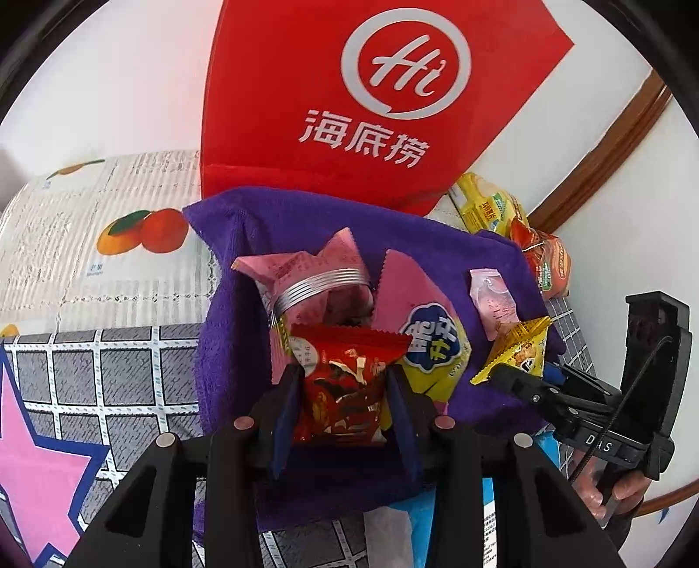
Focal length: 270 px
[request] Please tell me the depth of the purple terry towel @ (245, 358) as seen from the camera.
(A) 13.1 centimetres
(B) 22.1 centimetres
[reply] (A) 13.1 centimetres
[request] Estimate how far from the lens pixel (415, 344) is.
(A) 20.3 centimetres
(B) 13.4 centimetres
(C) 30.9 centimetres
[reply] (B) 13.4 centimetres
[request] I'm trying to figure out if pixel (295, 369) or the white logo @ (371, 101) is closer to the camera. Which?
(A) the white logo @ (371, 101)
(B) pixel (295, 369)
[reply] (B) pixel (295, 369)
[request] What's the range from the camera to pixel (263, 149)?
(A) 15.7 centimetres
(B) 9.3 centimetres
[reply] (A) 15.7 centimetres
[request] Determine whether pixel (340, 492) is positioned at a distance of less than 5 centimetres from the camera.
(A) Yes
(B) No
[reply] (B) No
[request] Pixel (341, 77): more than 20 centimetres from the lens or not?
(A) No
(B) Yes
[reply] (A) No
